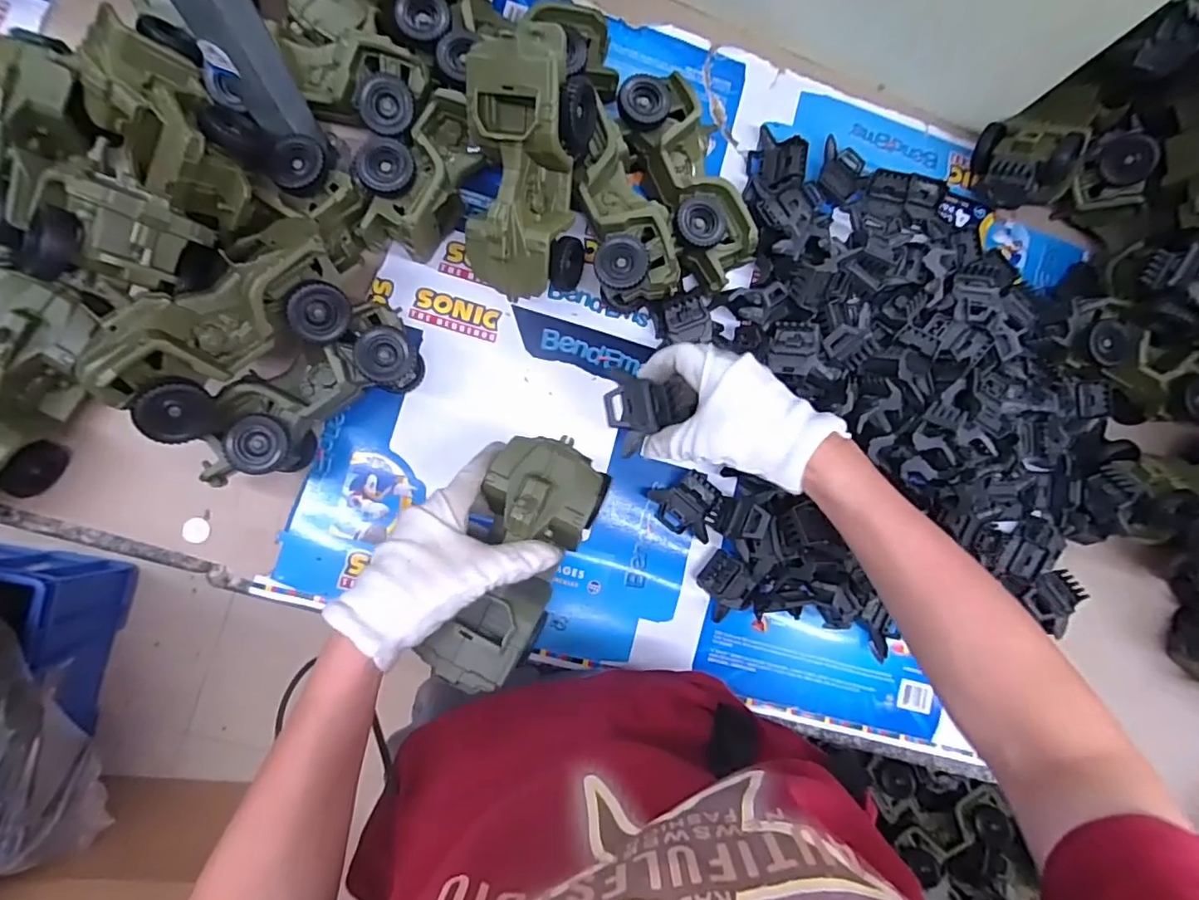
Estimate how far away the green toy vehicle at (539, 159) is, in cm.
44.2
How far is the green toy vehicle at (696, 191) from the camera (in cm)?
52.3
